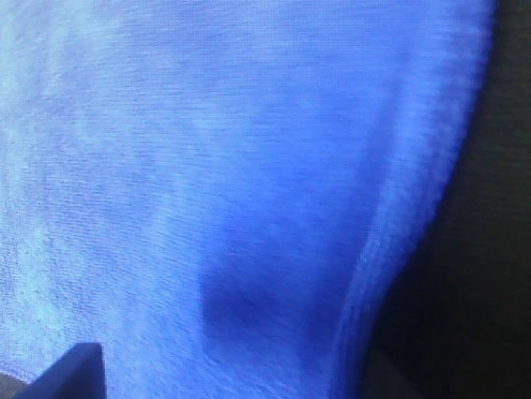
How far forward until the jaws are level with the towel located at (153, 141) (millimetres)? 27 millimetres.
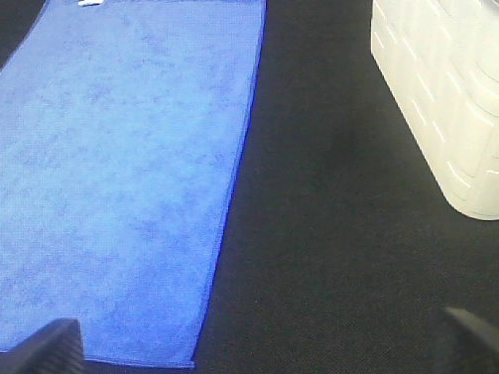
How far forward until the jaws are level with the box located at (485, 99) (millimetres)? 233 millimetres.
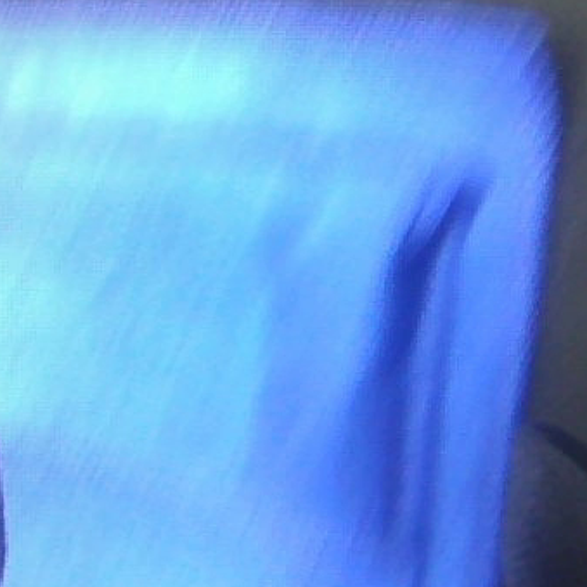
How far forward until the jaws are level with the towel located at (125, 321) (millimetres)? 67 millimetres.
